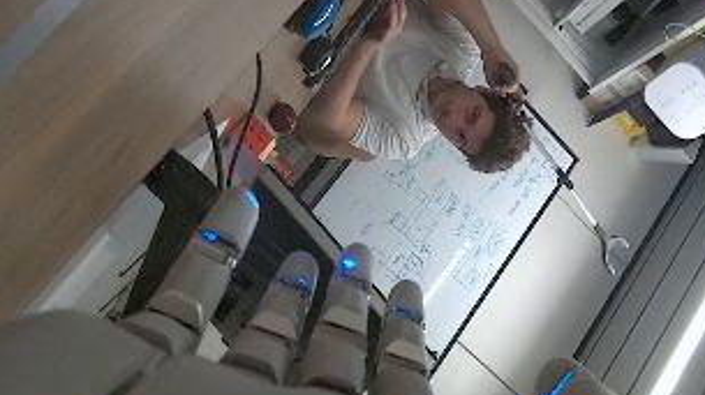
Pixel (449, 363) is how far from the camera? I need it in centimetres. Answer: 223.3 centimetres
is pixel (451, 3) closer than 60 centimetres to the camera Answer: No
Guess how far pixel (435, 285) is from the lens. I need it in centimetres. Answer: 200.3 centimetres
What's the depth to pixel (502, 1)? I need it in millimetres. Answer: 2456 millimetres
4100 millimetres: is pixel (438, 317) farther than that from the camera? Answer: No
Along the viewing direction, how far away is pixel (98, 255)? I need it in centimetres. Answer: 54.2 centimetres
